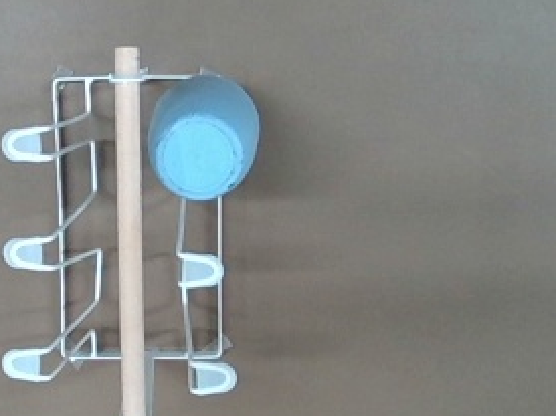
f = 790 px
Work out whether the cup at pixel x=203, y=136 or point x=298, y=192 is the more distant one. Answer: point x=298, y=192
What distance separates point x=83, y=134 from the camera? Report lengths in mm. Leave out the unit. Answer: 609
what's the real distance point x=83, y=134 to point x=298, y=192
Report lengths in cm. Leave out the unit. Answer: 17.7
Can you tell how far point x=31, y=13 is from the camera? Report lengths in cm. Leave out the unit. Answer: 59.1
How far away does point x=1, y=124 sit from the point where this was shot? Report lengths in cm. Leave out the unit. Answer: 60.1
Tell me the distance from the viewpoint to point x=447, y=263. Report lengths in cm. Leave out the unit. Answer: 66.5
